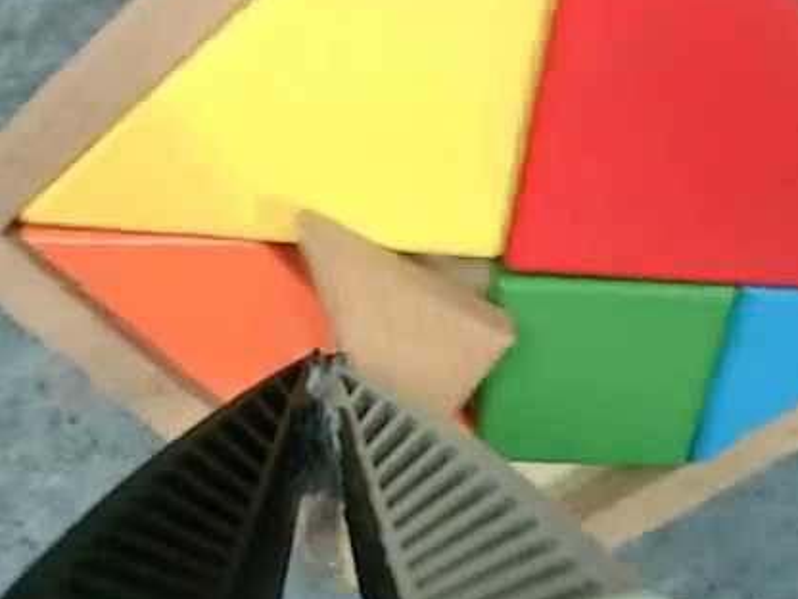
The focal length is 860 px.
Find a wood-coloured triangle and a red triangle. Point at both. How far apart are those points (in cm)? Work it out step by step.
Wood-coloured triangle: pixel (396, 304), depth ≈ 12.4 cm
Red triangle: pixel (691, 85), depth ≈ 11.1 cm
Offset across the image ≈ 4.7 cm
Depth offset = 12.4 - 11.1 = 1.3 cm
Distance = √(offset across the image² + depth offset²) = √(4.7² + 1.3²) = 4.9 cm
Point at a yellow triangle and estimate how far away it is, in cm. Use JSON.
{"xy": [367, 45], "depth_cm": 11.0}
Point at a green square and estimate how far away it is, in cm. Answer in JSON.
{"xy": [605, 361], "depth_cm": 13.3}
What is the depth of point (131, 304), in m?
0.13
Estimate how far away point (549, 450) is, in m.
0.14
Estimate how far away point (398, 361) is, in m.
0.13
